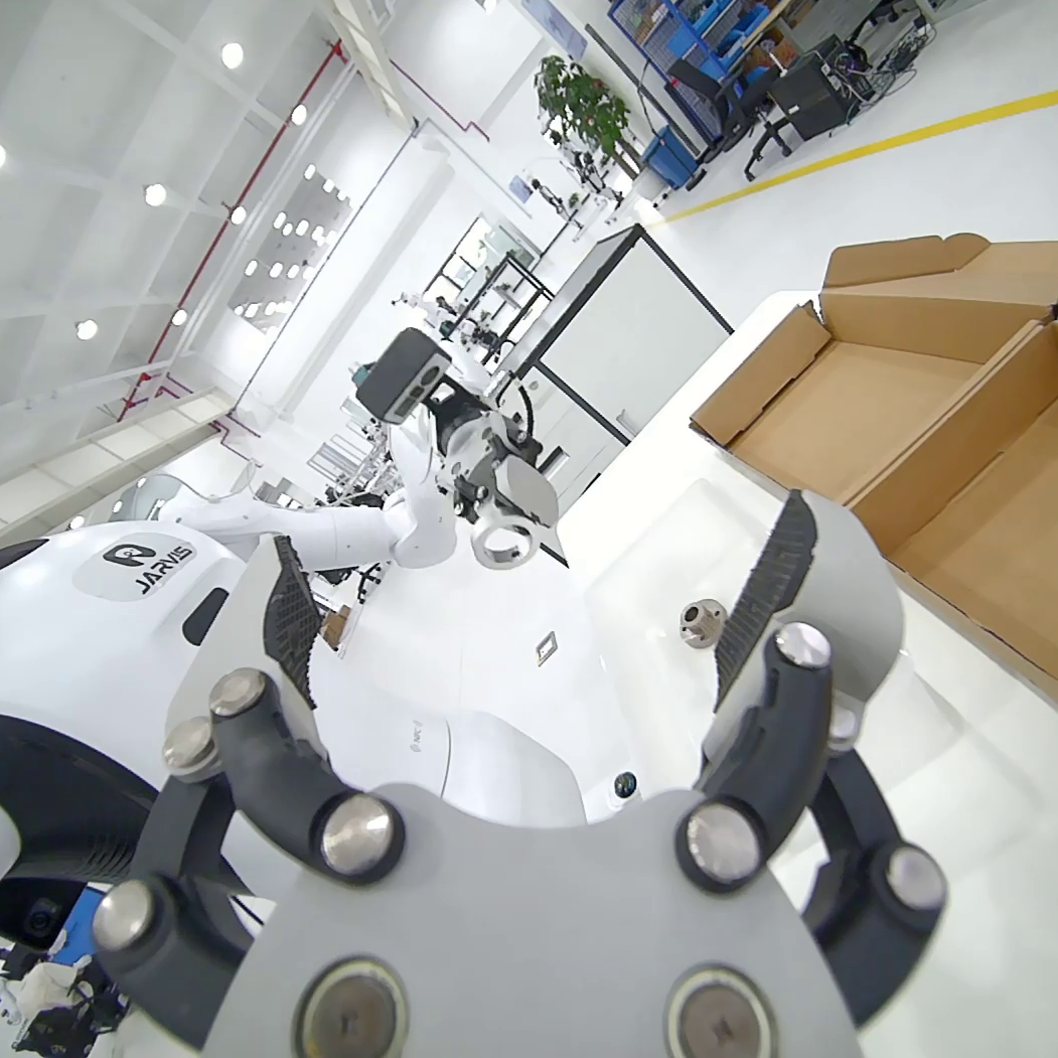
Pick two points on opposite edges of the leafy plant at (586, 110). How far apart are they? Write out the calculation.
True size ≈ 75.0 cm
Opposite edges: (537, 93), (627, 125)
Size in pixels = sqrt((627 - 537)^2 + (125 - 93)^2) = 96 px
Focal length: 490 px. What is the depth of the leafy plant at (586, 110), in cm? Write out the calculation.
Depth = focal length * true size / size in pixels = 490 * 75.0 / 96 = 382.8 cm
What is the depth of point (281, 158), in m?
5.031
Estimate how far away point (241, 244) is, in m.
5.255
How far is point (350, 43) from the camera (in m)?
4.442
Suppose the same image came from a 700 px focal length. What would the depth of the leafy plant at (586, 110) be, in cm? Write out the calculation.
Depth = focal length * true size / size in pixels = 700 * 75.0 / 96 = 546.9 cm
